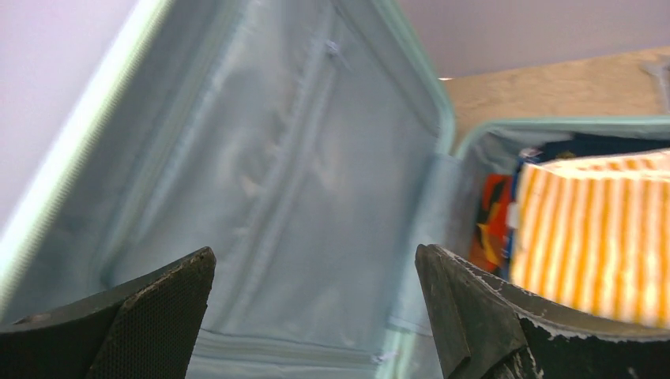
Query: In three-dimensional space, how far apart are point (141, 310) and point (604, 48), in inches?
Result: 29.8 inches
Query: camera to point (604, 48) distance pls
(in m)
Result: 0.578 meters
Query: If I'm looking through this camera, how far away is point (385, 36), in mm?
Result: 391 millimeters
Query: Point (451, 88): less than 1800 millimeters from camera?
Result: yes
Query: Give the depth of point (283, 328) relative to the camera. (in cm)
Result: 30.1 centimeters
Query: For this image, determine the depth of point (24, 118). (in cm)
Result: 22.9 centimeters
